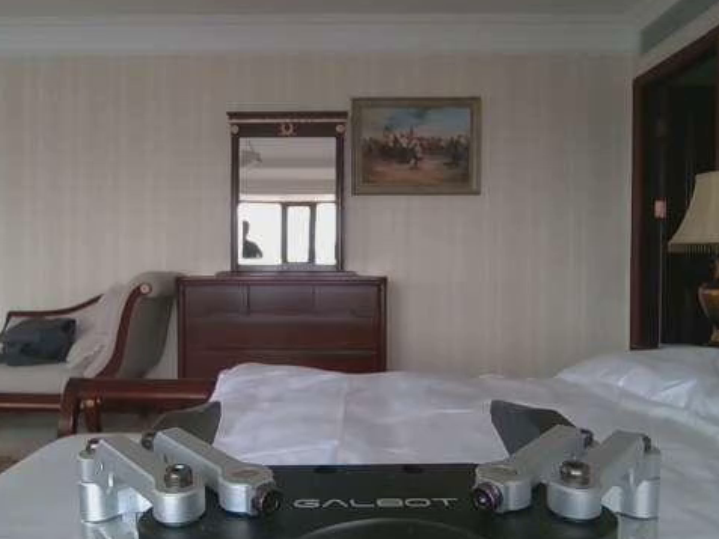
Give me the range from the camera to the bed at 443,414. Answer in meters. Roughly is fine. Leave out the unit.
1.2
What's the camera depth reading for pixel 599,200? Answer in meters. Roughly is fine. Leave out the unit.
3.8
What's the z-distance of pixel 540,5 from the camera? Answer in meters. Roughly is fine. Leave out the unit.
3.6
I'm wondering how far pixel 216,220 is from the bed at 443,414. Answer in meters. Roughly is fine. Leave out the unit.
2.8
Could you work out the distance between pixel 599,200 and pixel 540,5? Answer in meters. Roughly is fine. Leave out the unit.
1.2
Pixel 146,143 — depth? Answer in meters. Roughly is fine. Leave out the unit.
3.7
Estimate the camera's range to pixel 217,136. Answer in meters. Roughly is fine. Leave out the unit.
3.7
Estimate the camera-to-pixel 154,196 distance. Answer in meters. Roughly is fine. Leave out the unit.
3.7
